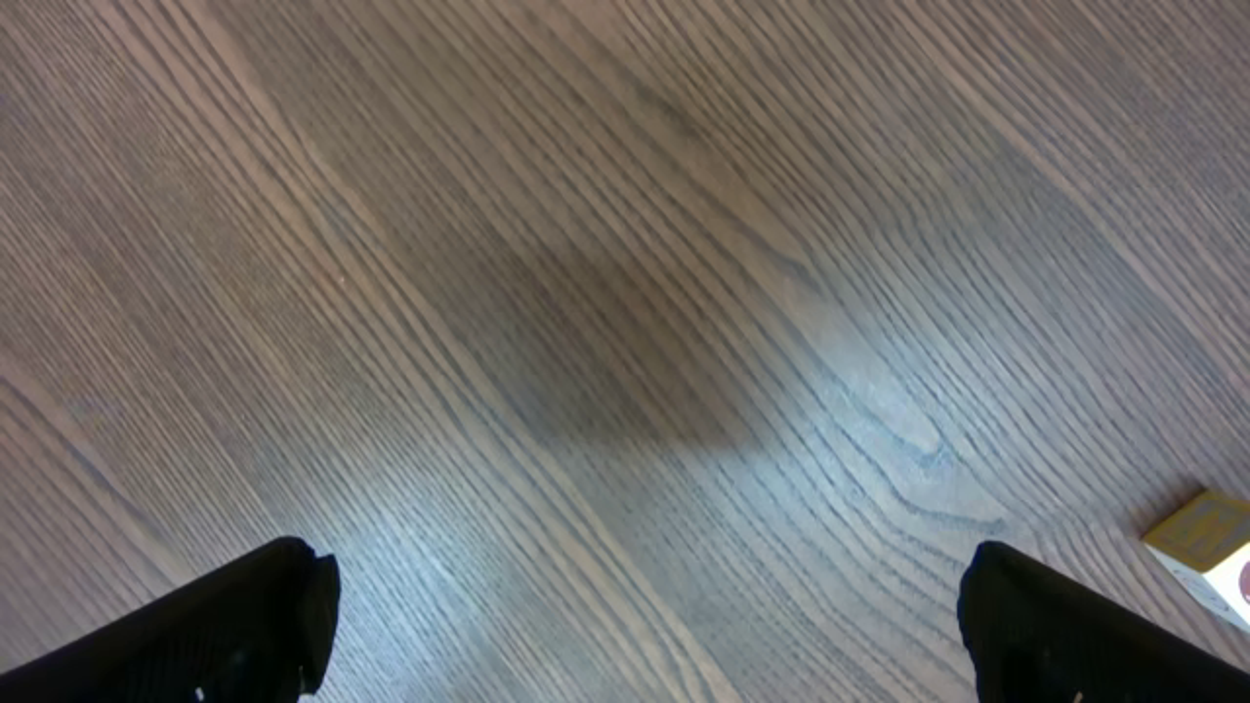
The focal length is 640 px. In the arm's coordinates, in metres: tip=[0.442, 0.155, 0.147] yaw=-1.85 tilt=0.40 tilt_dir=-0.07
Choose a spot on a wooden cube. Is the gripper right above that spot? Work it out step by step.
Wooden cube: at (1200, 539)
Going straight down, the gripper lands at: (660, 417)
Offset right in the picture ≈ 0.183 m
Offset up in the picture ≈ -0.033 m
Picture right, in the arm's axes = (cos(yaw), sin(yaw)) = (cos(-1.85), sin(-1.85)) = (-0.276, -0.961)
Picture up, in the arm's axes = (-sin(yaw), cos(yaw)) = (0.961, -0.276)
Move = offset right · picture right + offset up · picture up = 0.183 · (-0.276, -0.961) + (-0.033) · (0.961, -0.276) = (-0.082, -0.167) m
New position = tip + move = (0.442, 0.155) + (-0.082, -0.167) = (0.360, -0.012) m
Length of the move = √((-0.082)² + (-0.167)²) = 0.186 m
Lined up (within 0.02 m)? 0.186 ≥ 0.02, so no
